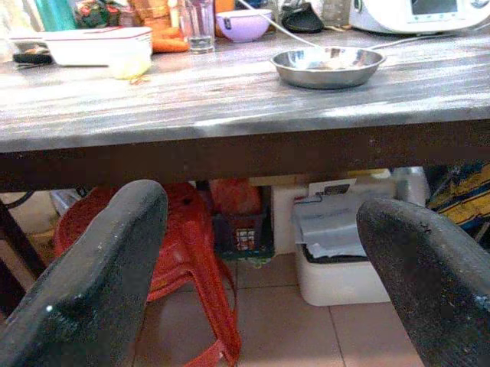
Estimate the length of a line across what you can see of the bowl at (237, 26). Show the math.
Real size ≈ 11.8 cm
Endpoints: (219, 27), (267, 25)
Size in the image = √((267 - 219)² + (27 - 25)²) = 48 px
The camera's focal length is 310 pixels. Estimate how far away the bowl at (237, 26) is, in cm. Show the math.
Distance from the camera = focal length · real size / size in the image = 310 · 11.8 / 48 = 76.2 cm
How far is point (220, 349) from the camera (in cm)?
78.5
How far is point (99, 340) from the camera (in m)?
0.061
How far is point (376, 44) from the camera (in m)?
0.645
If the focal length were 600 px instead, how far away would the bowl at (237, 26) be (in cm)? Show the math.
Distance from the camera = focal length · real size / size in the image = 600 · 11.8 / 48 = 147.5 cm
